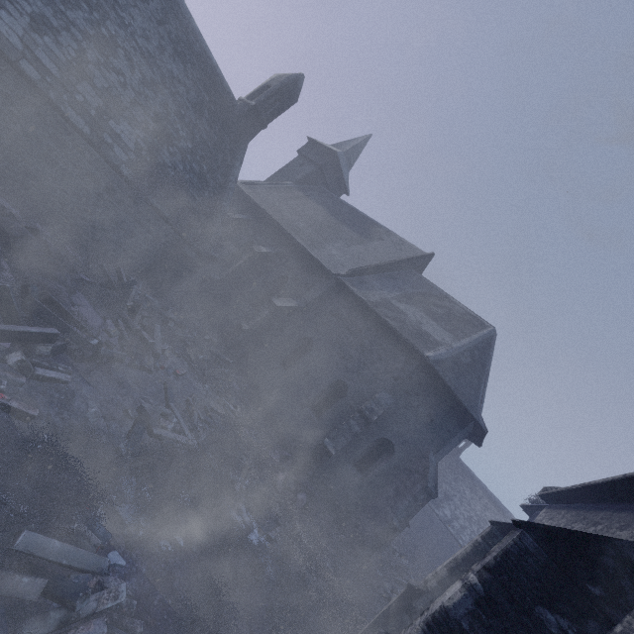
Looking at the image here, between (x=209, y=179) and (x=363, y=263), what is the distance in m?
8.80

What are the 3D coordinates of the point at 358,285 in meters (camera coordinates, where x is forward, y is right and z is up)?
(16.23, 2.11, 1.60)

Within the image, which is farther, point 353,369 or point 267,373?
point 267,373

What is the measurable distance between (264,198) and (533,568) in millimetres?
22951

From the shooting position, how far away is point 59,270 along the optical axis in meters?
7.62

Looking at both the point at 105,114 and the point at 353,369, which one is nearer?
the point at 105,114

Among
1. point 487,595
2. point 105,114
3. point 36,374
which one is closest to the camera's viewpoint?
point 487,595

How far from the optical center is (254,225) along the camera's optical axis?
2092cm

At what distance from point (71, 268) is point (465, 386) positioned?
14.4 meters

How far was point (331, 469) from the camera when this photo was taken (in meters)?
12.8

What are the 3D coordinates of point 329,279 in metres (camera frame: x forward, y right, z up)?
(16.45, 0.64, 1.93)

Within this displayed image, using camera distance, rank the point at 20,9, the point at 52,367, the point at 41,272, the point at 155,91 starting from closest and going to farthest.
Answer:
the point at 52,367 → the point at 41,272 → the point at 20,9 → the point at 155,91

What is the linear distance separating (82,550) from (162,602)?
1729 millimetres

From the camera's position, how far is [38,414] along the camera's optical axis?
200 inches

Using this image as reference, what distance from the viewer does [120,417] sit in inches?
263

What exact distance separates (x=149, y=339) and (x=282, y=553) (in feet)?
22.3

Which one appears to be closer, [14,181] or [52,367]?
[52,367]

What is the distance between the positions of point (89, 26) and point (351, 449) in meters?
16.8

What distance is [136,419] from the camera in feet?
22.6

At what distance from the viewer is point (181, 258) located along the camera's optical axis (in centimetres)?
1320

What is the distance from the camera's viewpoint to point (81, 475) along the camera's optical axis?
15.3 ft

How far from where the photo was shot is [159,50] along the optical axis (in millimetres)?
12133

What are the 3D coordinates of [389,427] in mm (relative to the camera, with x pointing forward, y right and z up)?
(12977, 2981, -4522)
